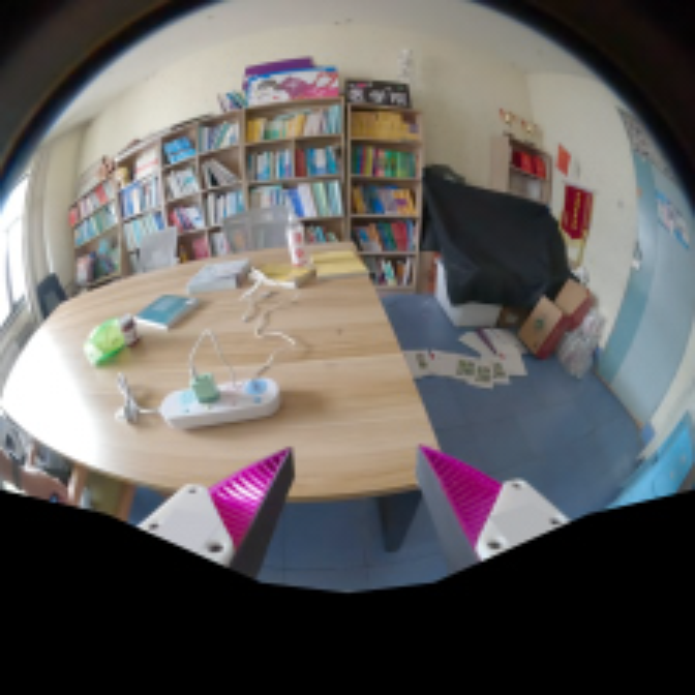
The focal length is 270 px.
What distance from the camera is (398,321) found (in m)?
2.08

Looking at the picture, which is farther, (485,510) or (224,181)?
(224,181)

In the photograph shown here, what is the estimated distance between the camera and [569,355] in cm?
150.4

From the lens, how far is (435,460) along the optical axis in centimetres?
12.3

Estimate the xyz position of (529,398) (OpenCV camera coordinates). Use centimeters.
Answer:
(110.6, 31.6, 136.6)

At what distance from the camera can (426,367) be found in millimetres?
1640

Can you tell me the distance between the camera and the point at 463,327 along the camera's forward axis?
78.36 inches

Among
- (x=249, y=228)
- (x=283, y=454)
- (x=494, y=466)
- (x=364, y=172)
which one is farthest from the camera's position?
(x=364, y=172)

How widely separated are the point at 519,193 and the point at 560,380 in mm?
1973

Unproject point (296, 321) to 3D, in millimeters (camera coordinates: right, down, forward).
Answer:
(-137, -69, 708)

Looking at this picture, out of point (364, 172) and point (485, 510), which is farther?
point (364, 172)

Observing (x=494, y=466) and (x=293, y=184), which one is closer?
(x=494, y=466)

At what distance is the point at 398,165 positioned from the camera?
1871mm

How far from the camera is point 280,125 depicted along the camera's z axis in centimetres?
158.0

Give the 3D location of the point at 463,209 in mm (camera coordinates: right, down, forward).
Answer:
(934, -1110, 1842)

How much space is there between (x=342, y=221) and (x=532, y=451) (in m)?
2.14

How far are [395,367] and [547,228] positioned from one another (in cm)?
246.1

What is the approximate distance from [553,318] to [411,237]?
1.39m

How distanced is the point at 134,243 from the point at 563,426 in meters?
3.84

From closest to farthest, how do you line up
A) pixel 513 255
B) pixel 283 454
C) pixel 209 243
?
pixel 283 454 → pixel 513 255 → pixel 209 243

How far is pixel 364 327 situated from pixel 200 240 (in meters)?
2.21

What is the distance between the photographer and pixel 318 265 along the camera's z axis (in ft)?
3.32

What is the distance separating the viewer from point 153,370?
0.55m
